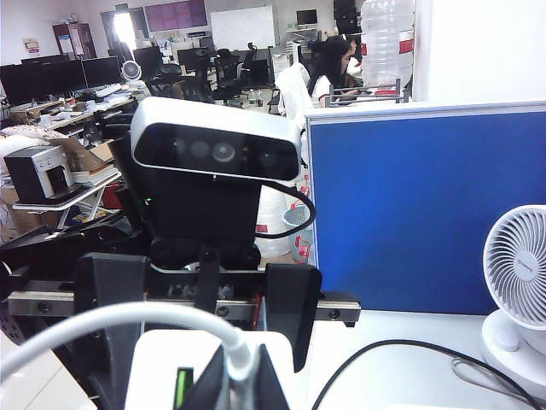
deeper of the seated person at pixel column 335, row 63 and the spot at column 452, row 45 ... The seated person at pixel column 335, row 63
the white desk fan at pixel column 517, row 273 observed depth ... 58 cm
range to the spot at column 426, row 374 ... 64 cm
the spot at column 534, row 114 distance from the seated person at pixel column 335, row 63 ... 207 cm
